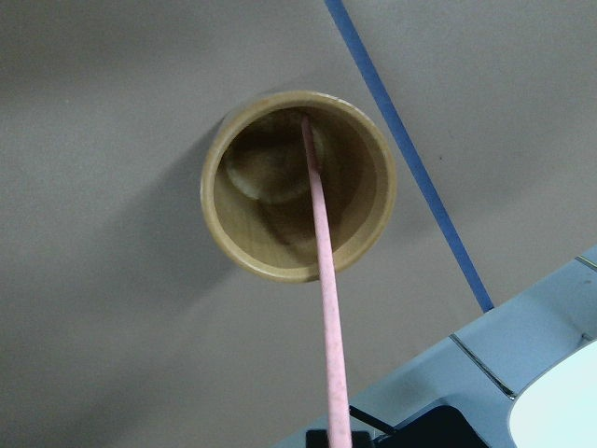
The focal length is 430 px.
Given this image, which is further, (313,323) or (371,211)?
(313,323)

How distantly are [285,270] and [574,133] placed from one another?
27.6 cm

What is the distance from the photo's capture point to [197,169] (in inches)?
11.67

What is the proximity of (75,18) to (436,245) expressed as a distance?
293 mm

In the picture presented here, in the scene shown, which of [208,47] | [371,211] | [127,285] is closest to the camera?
[371,211]

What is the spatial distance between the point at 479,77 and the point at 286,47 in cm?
14.0

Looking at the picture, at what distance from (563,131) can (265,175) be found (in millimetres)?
234

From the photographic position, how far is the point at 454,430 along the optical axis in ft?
4.123

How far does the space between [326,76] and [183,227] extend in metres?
0.144

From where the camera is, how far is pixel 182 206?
302 millimetres

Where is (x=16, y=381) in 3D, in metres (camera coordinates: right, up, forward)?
(-0.210, -0.118, 0.318)

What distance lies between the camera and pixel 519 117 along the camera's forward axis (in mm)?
320

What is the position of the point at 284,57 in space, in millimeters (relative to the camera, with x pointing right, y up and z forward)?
(-10, 109, 285)

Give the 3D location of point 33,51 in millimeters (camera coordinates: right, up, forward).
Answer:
(-163, 105, 263)

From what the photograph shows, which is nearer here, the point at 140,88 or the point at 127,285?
the point at 140,88

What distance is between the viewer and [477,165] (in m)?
0.326

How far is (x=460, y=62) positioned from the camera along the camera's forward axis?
30.3 cm

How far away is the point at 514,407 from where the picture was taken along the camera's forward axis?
2.802ft

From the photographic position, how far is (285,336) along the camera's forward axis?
1.118 feet

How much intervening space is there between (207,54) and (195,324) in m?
0.192

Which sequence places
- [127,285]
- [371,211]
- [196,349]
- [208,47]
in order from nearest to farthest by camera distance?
[371,211], [208,47], [127,285], [196,349]

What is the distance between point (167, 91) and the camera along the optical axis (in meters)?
0.281

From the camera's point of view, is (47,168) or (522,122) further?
(522,122)
